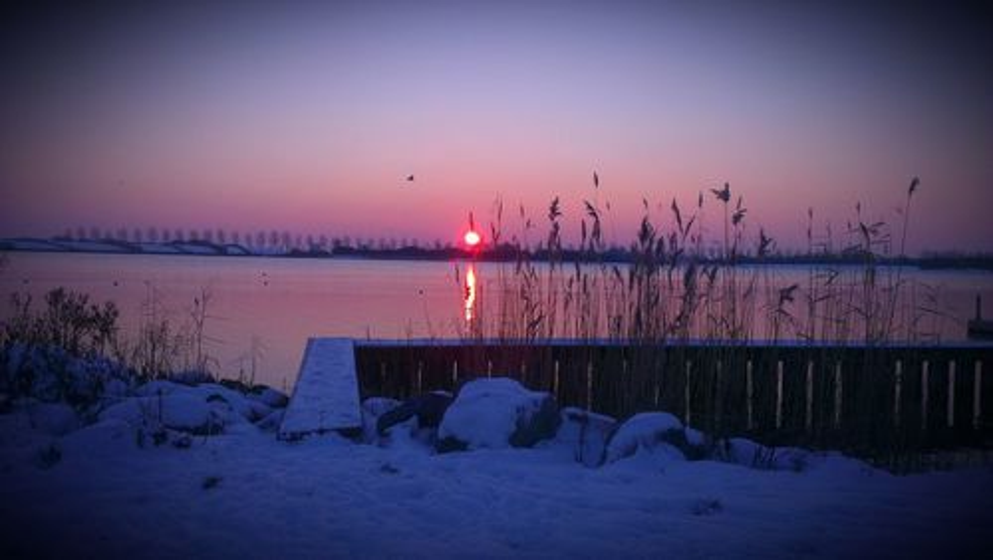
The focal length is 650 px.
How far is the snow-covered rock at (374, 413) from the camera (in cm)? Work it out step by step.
Opposite edges: (388, 397), (363, 440)
Real size ≈ 38.1 cm
Size in pixels = sqrt((388 - 363)^2 + (440 - 397)^2) = 50 px
Depth = focal length * real size / size in pixels = 650 * 38.1 / 50 = 495.3 cm
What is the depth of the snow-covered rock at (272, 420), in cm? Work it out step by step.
Opposite edges: (261, 429), (284, 411)
Real size ≈ 20.1 cm
Size in pixels = sqrt((284 - 261)^2 + (429 - 411)^2) = 29 px
Depth = focal length * real size / size in pixels = 650 * 20.1 / 29 = 450.5 cm
